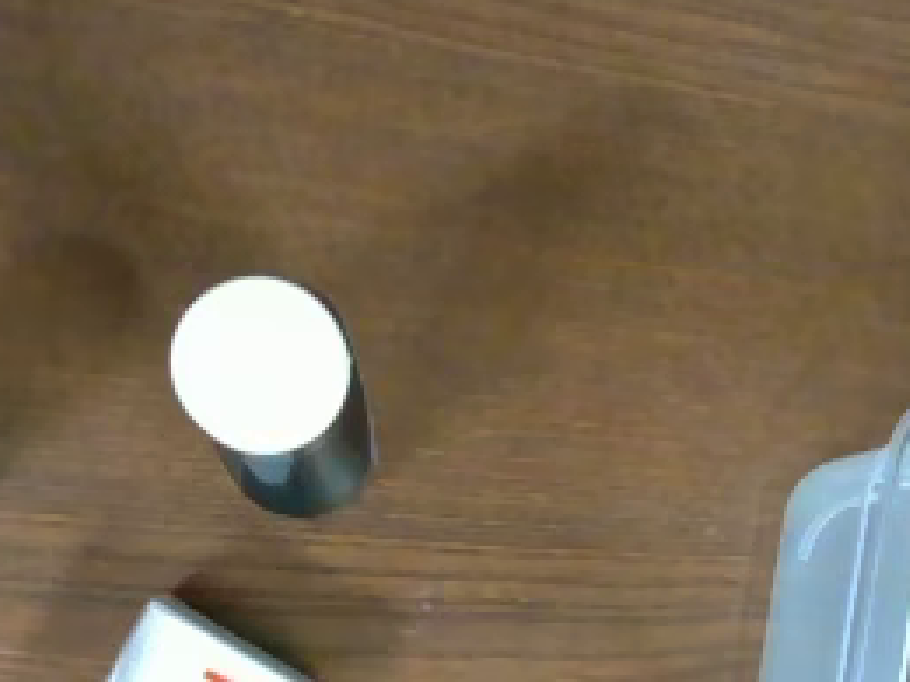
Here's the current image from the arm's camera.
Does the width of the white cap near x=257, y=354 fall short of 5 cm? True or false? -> true
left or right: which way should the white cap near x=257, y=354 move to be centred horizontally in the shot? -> right
